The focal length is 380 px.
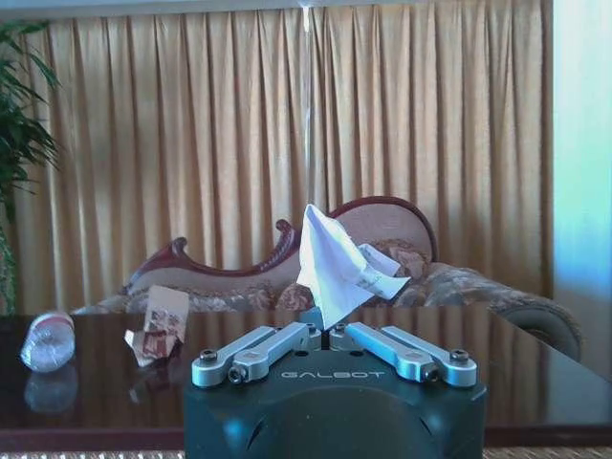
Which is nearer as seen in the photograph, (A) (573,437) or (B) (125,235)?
(A) (573,437)

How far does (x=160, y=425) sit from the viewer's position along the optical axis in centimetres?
40.2

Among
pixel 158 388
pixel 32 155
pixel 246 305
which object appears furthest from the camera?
pixel 32 155

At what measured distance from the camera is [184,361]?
1.846 ft

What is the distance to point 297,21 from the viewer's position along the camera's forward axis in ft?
8.004

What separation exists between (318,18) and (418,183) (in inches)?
50.31

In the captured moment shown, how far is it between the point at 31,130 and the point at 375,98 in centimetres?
203.2

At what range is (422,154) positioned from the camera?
2511mm

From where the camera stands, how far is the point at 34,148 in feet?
6.932

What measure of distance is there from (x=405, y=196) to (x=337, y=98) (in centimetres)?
80.2

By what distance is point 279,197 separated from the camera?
8.196ft

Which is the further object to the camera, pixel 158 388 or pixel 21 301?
pixel 21 301

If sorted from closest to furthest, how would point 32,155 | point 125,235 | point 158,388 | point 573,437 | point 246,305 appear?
point 573,437
point 158,388
point 246,305
point 32,155
point 125,235

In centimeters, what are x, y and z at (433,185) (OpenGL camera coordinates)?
(88.2, 31.4, -249.9)

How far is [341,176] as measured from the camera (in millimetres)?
2536

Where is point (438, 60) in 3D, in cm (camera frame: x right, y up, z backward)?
(90.9, 113.9, -247.2)

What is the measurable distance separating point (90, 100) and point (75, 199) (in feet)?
2.214

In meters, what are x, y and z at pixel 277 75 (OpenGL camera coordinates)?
(-0.158, 1.037, -2.464)

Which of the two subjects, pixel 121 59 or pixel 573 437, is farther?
pixel 121 59

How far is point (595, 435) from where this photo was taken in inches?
15.00

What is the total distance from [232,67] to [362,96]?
2.907 feet

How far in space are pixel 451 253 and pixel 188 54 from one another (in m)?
2.217

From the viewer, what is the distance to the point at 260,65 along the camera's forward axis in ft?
8.104
